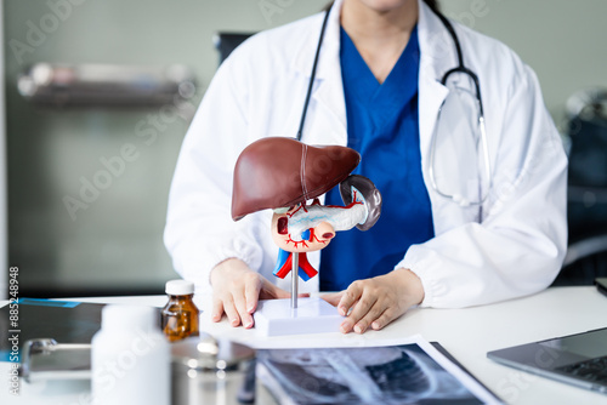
Is it the medicine bottle at (x=180, y=311) or the blue scrub top that's farther from the camera?
1: the blue scrub top
2: the medicine bottle
1: the blue scrub top

Let me know the depth of the bottle cap at (x=129, y=318).
1: 32 in
2: 19 in
3: 53 in
1: 32 in

Roughly how far is the model display stand at (x=300, y=220) from the bottle cap at (x=129, y=318) in the actual scene?
1: 13 in
2: 5 in
3: 21 in
4: 8 in
1: 13 in

Estimate the camera's range to the model display stand.
1: 23 in
2: 43 in
2: 43 in

I need to know: is point (x=310, y=235) over 100 in from the camera?
1: Yes
2: No
2: No

Compute the depth of the stethoscope in camera coordinates.
1: 57 in
2: 35 in
1: 57 in

Give me the range from the camera to point (x=454, y=126).
1: 6 in
2: 12 in
3: 27 in
4: 59 in
4: 59 in

Does the camera see point (x=510, y=96) from a shorter distance than point (x=379, y=330)?
1: No
2: Yes
1: No

